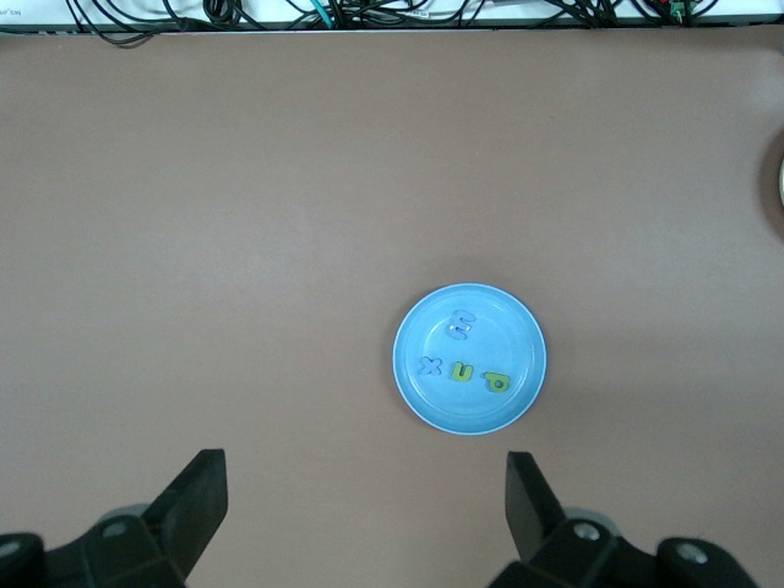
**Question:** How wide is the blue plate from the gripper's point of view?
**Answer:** 7.8 inches.

